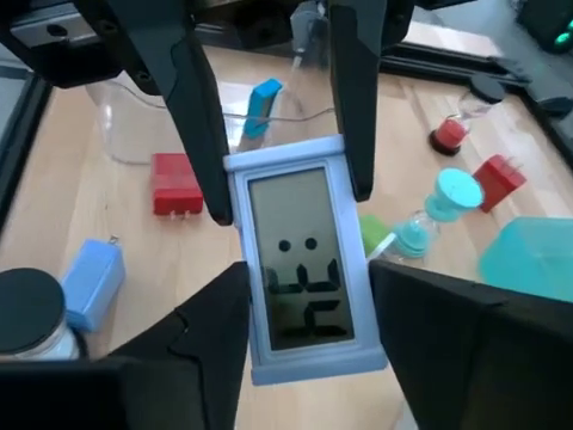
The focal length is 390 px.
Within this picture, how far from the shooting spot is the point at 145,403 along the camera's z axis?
0.041m

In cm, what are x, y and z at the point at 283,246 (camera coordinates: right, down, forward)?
(-0.1, 0.9, 10.6)

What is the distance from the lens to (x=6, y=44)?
130mm

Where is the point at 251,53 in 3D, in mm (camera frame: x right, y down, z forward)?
(-51, -234, 559)

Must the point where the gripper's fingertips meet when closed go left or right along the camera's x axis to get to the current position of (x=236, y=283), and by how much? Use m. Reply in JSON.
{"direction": "left", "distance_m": 0.020}

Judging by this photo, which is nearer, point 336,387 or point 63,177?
point 336,387

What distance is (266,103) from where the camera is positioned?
1.377ft

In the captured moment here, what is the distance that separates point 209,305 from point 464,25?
3449 mm

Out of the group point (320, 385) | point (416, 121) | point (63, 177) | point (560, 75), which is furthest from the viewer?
point (560, 75)

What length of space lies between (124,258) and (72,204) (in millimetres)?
75

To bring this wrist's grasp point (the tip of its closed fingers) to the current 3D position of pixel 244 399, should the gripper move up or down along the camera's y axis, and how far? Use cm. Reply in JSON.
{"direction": "down", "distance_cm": 12.2}

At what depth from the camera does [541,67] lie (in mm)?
2846

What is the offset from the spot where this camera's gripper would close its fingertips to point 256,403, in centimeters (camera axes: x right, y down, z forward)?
(-3.2, 12.5, 18.5)

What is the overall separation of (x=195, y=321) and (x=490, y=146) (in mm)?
612

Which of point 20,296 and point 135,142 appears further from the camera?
point 135,142

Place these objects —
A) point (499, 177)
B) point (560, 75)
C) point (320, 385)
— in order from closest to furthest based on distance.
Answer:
1. point (320, 385)
2. point (499, 177)
3. point (560, 75)

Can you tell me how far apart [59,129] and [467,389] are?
1.449 ft

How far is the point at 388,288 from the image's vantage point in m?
0.091

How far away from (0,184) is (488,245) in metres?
0.511

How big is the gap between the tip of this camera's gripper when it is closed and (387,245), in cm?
28.0

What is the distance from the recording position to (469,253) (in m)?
0.442

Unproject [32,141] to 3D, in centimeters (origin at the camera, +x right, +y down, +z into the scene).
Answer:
(-25.5, -7.4, 38.1)

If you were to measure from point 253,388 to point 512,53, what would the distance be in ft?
10.933

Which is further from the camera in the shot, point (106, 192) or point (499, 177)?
point (499, 177)

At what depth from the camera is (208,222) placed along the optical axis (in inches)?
14.79

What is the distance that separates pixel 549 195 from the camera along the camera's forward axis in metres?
0.545

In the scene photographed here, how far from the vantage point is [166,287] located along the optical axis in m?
0.328
